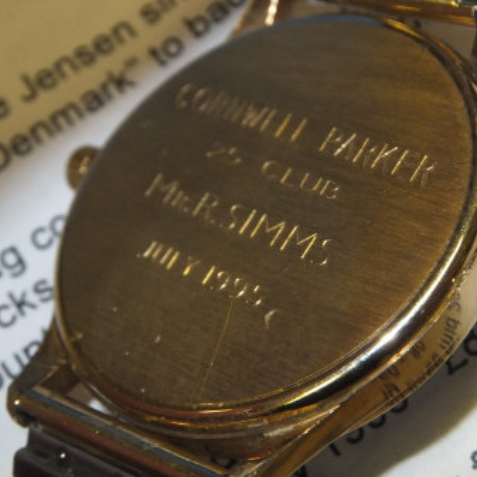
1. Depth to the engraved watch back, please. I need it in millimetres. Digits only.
77
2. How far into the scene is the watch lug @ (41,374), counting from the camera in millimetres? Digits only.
79
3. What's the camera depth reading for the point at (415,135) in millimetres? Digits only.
76
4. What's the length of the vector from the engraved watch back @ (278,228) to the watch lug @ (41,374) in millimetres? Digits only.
18
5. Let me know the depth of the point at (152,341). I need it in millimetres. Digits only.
77
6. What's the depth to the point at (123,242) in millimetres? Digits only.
81
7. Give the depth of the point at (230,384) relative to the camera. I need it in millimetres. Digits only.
74
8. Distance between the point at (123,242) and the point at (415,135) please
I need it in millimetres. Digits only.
20
